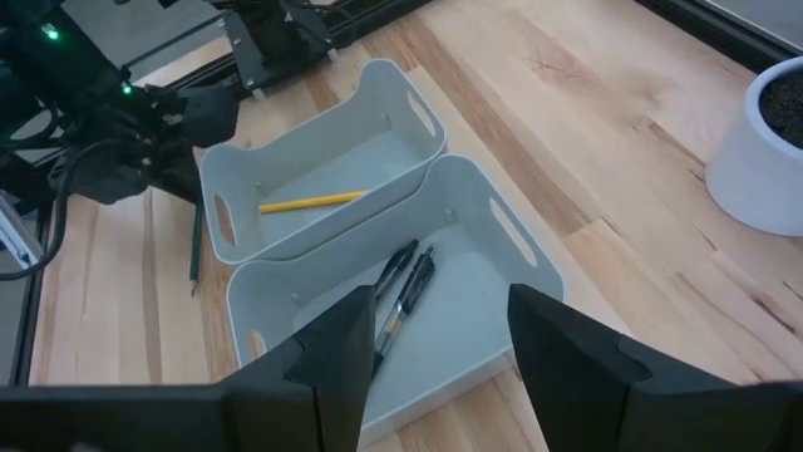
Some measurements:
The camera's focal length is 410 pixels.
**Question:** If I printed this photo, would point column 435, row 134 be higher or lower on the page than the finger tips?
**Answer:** Point column 435, row 134 is higher in the photo.

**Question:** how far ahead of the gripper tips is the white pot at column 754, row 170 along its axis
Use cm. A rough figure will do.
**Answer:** About 16 cm along the axis.

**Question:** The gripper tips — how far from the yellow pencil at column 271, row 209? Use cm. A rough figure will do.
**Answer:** About 34 cm straight-line.

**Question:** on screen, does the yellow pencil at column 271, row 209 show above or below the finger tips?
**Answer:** The yellow pencil at column 271, row 209 appears above the finger tips in the photo.

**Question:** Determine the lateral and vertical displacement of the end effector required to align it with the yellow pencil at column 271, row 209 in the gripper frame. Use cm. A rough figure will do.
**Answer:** It's 14 cm to the left and 7 cm down in the gripper's frame.

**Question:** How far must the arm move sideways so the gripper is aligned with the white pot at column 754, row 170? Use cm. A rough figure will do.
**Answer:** About 22 cm to the right.

